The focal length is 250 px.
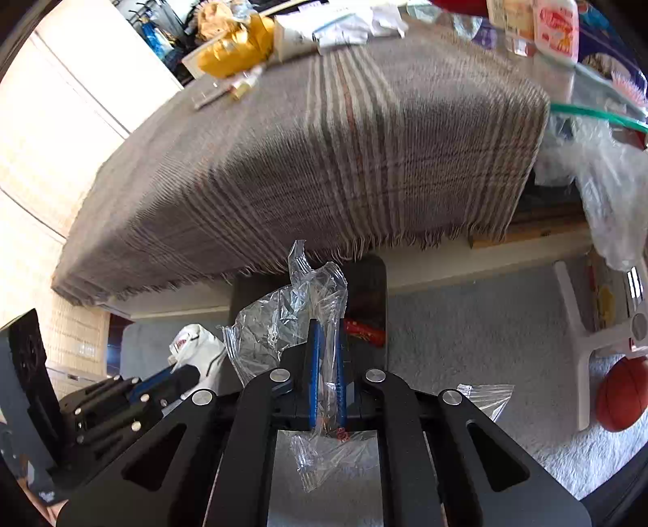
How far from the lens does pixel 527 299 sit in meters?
0.358

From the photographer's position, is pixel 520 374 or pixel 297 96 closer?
pixel 297 96

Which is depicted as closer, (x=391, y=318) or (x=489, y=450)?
(x=489, y=450)

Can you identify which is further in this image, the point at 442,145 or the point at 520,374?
the point at 520,374

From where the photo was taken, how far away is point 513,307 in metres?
0.365

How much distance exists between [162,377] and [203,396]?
0.382 feet

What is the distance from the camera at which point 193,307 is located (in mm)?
581

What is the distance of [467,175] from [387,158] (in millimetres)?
67

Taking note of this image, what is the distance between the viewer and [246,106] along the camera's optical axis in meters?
0.192

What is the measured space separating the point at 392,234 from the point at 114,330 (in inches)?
41.31

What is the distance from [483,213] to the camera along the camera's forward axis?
0.192 m

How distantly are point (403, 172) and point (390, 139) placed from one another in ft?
0.106

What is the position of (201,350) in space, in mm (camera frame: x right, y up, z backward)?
(-95, -65, -170)

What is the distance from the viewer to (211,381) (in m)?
0.159

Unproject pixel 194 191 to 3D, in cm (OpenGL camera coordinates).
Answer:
(-10.1, 5.9, -17.1)

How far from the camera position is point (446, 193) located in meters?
0.177

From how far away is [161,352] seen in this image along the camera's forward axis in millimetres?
607

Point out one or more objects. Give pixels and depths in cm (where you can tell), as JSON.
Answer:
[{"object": "grey carpet", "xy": [478, 324], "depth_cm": 38.3}, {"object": "white stool leg", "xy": [579, 324]}, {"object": "crinkled clear plastic wrapper", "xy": [284, 312]}, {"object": "yellow bag", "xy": [235, 45]}, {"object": "basketball", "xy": [622, 399]}, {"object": "red wrapper", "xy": [365, 330]}]
